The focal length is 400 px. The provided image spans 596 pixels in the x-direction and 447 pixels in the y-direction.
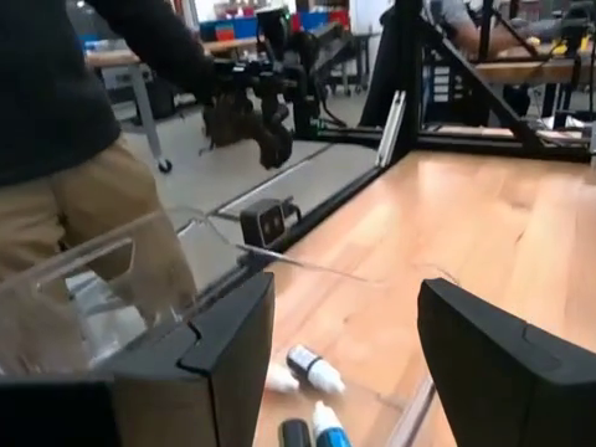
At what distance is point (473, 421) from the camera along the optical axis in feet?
0.248

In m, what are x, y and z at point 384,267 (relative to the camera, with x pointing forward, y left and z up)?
(0.417, -0.090, -0.046)

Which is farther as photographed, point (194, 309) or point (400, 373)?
point (194, 309)

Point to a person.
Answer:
[40,162]

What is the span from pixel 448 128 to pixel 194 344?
848 mm

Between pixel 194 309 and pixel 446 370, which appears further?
pixel 194 309

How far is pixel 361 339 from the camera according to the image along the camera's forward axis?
32.5 cm

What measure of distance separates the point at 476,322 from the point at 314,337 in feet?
0.891

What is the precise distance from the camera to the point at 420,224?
1.616 feet

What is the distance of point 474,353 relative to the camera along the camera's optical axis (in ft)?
0.244

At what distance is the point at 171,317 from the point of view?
38.3 centimetres

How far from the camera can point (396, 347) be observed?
1.029ft

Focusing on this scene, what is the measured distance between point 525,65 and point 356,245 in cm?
165.7

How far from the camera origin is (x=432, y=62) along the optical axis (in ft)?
2.315

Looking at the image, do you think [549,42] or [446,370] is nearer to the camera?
[446,370]

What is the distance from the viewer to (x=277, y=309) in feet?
1.225

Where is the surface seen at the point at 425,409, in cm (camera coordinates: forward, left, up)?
(26.0, -8.3, -12.1)

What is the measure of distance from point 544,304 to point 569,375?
33.3 cm
